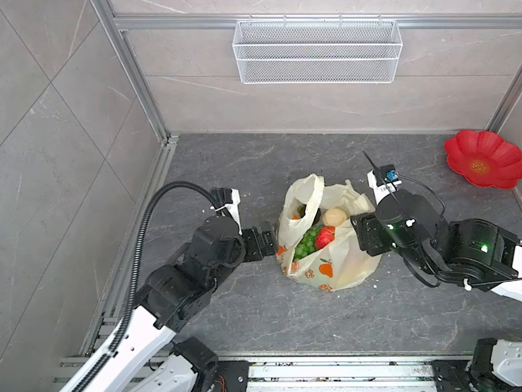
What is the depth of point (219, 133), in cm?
124.2
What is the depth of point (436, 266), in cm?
45.5
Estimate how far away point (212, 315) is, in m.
0.840
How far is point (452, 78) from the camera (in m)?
1.094
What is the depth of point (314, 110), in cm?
118.7
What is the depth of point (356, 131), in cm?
124.5
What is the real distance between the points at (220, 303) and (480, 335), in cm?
63.3
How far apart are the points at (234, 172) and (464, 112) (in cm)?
81.7
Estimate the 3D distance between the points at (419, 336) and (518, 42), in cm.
85.3
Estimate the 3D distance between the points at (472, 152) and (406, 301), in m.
0.591
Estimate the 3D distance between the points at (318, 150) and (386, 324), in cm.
58.1
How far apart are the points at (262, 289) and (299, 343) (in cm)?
15.9
